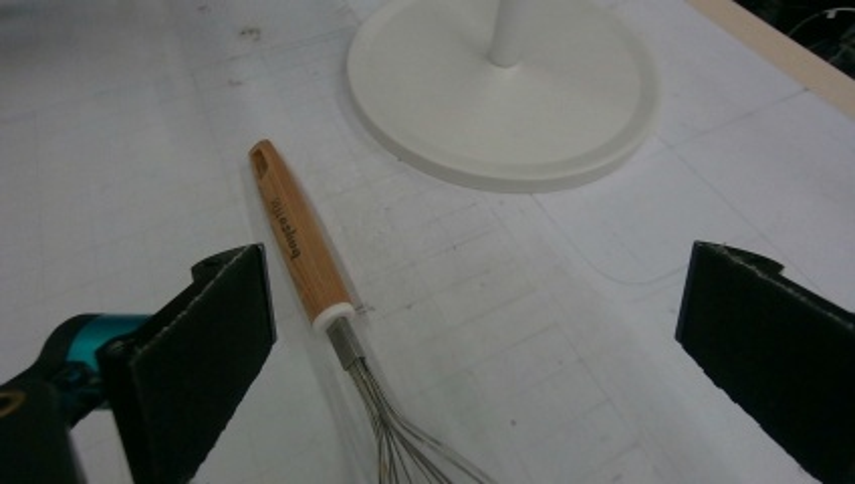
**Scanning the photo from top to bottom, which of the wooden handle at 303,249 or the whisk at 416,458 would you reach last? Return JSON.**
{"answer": "the whisk"}

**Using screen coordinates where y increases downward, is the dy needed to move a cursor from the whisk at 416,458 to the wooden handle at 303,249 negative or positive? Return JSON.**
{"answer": "negative"}

